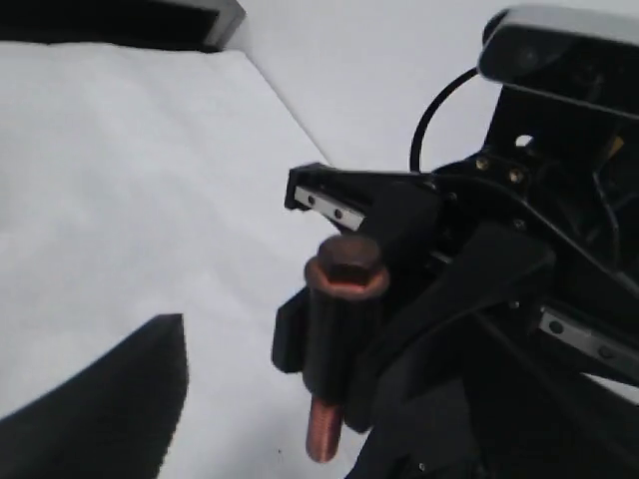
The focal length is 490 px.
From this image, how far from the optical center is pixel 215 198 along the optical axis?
600 millimetres

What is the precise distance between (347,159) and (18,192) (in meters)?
0.503

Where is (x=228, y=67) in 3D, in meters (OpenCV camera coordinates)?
(-0.150, -0.246, 0.806)

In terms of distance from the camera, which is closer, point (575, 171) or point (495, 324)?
point (495, 324)

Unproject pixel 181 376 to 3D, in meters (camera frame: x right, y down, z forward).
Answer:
(-0.032, 0.037, 0.114)

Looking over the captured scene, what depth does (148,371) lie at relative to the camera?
3.76 inches

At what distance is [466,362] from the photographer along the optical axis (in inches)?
4.62

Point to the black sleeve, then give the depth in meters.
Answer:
(339, 339), 0.126 meters

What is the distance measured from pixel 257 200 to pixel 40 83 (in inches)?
10.78

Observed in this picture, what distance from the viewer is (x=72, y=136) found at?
1.689 feet

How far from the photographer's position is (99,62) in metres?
0.608

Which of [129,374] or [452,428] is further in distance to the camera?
[452,428]

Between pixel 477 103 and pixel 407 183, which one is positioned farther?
pixel 477 103

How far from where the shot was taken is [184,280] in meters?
0.498

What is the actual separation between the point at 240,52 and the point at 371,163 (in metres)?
0.306

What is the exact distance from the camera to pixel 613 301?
0.150 m

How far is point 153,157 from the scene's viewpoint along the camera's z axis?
57.2 cm

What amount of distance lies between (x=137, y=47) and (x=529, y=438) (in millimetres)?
729
